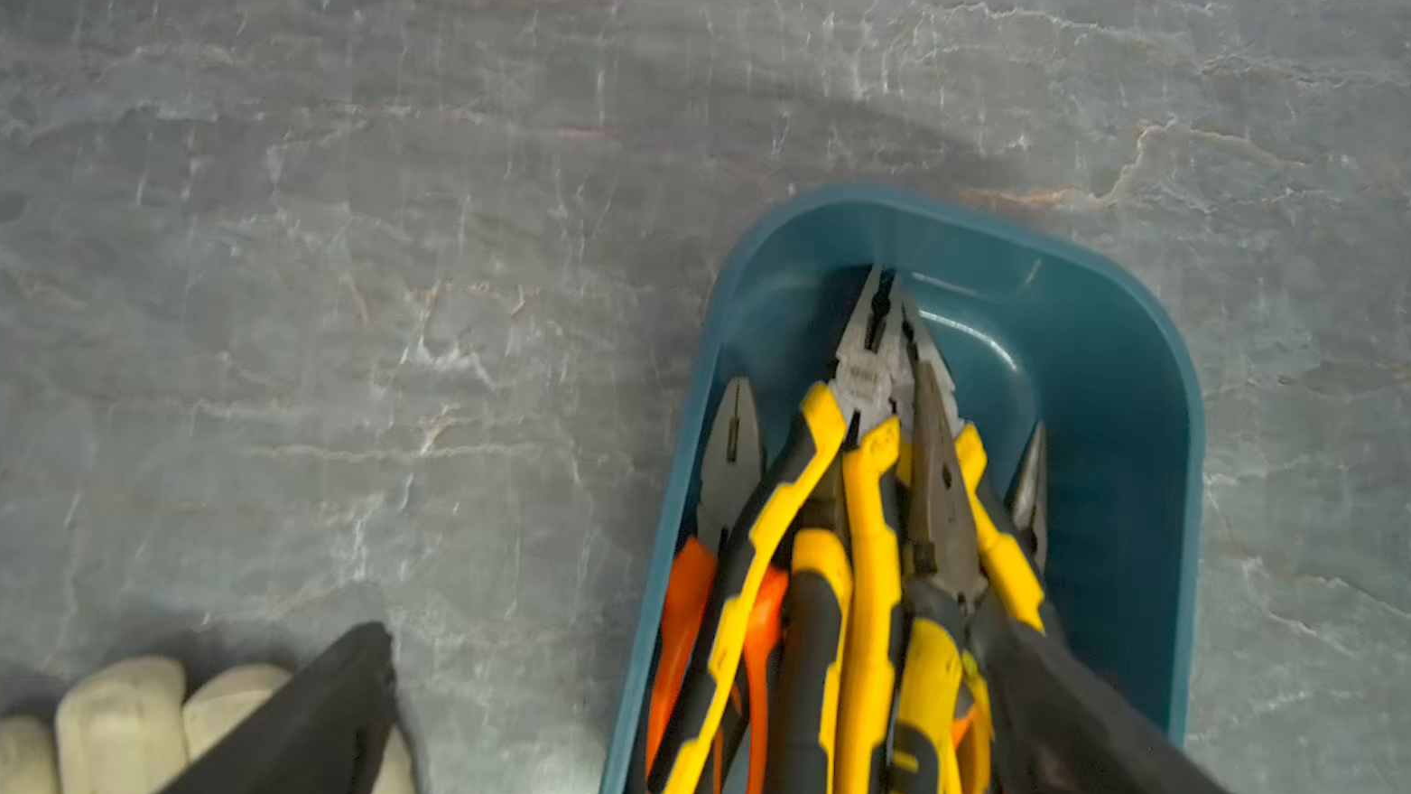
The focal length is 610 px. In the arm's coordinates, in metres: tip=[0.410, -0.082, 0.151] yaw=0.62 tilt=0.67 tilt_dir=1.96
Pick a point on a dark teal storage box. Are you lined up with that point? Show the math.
Dark teal storage box: at (1058, 340)
Where the gripper would land if it went straight down: (615, 527)
Offset right in the image ≈ 0.162 m
Offset up in the image ≈ 0.063 m
Image right, in the arm's axes = (cos(yaw), sin(yaw)) = (cos(0.62), sin(0.62)) = (0.814, 0.581)
Image up, in the arm's axes = (-sin(yaw), cos(yaw)) = (-0.581, 0.814)
Move = offset right · image right + offset up · image up = 0.162 · (0.814, 0.581) + 0.063 · (-0.581, 0.814) = (0.095, 0.145) m
Goal = tip + move = (0.410, -0.082) + (0.095, 0.145) = (0.505, 0.063) m
Length of the move = √(0.095² + 0.145²) = 0.173 m
Lined up (within 0.02 m)? 0.173 ≥ 0.02, so no
